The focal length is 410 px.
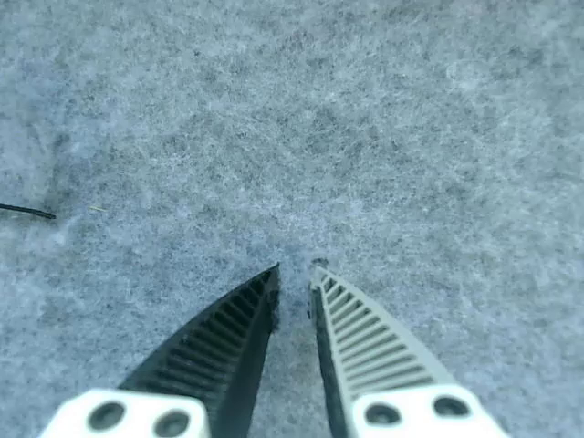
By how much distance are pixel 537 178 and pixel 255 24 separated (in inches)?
4.08

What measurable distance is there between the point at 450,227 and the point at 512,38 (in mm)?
63

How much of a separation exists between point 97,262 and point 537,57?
158 mm

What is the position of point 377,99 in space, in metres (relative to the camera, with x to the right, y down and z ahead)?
(0.028, -0.039, 0.134)

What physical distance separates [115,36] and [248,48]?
0.048 meters

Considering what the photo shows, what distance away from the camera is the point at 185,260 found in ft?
0.454

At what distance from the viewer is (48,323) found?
0.469ft

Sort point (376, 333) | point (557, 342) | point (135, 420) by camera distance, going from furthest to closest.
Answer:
point (557, 342) → point (376, 333) → point (135, 420)

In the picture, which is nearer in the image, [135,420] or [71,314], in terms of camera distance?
[135,420]

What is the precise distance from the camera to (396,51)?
0.134m

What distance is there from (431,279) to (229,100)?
88 millimetres

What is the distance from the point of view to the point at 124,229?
5.56 inches

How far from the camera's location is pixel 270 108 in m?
0.138

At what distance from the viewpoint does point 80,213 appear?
14.3cm

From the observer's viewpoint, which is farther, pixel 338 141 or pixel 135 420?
pixel 338 141

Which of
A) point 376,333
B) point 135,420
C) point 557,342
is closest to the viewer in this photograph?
point 135,420

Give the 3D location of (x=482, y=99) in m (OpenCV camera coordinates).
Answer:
(0.060, -0.037, 0.130)

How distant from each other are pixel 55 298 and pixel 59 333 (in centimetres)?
1.2

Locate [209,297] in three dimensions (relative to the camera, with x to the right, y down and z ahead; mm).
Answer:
(-28, 27, 137)

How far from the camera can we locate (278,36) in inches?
5.45

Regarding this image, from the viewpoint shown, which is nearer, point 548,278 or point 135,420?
point 135,420

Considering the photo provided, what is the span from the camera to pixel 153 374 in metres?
0.085

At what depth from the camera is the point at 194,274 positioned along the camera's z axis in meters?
0.138
